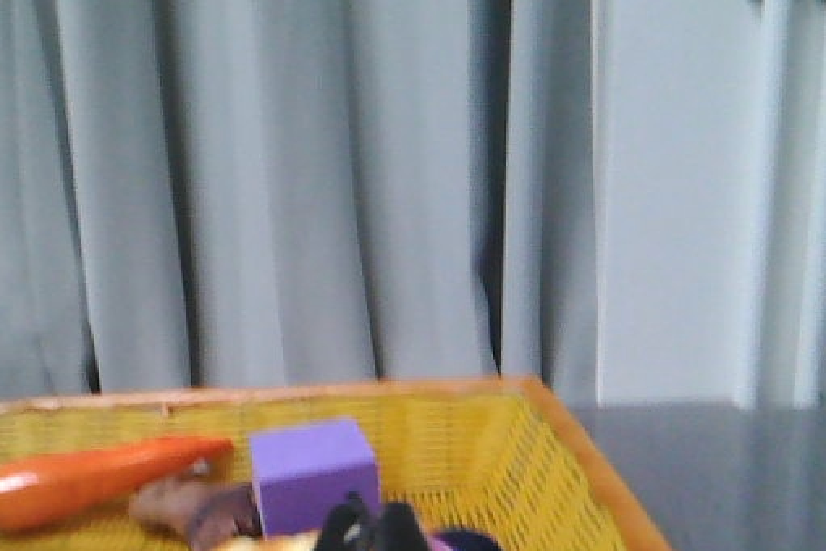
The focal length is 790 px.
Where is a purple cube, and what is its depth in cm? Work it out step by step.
Position in the image: (306, 466)
Edges: (253, 486), (376, 465)
Size in the image = sqrt((376 - 253)**2 + (486 - 465)**2) = 125 px
Real size ~ 6.0 cm
Depth = focal length * real size / size in the image = 790 * 6.0 / 125 = 37.9 cm
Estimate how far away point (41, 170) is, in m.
0.633
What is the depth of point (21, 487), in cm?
44.5
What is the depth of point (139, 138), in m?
0.632
